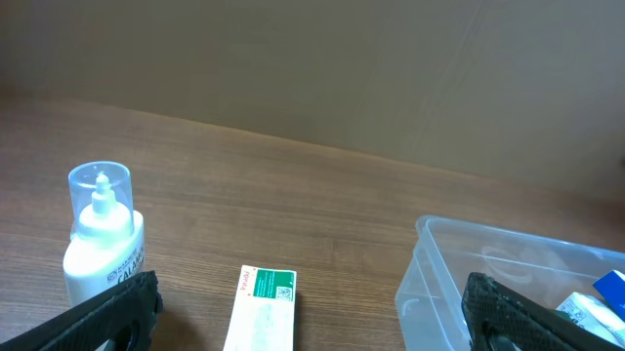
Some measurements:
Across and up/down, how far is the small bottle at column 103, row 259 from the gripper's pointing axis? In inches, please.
left 4.8 in, down 2.1 in
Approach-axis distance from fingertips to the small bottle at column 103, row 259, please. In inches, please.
2.9 in
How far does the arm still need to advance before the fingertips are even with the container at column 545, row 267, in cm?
17.4 cm
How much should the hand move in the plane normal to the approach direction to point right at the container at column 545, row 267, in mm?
right 235 mm, down 151 mm
